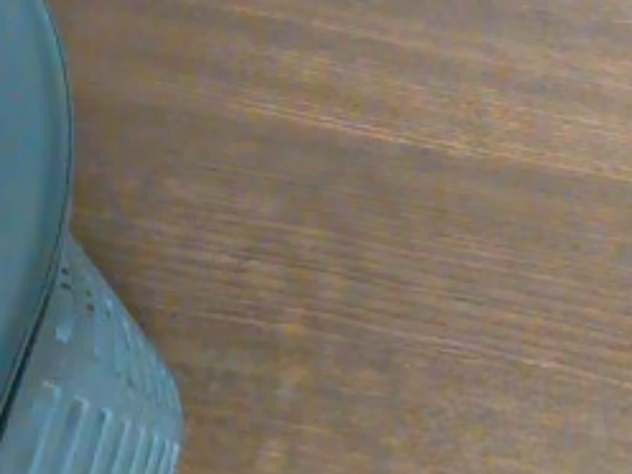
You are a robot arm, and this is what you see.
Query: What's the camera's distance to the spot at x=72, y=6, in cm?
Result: 48.0cm
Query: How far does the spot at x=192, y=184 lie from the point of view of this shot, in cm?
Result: 43.6cm
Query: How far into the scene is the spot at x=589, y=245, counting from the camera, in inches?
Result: 15.8in
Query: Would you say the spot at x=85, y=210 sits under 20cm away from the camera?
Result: No
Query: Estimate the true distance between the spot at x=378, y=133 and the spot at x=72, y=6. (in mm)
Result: 186mm
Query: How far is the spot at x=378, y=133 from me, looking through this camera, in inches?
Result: 17.1in
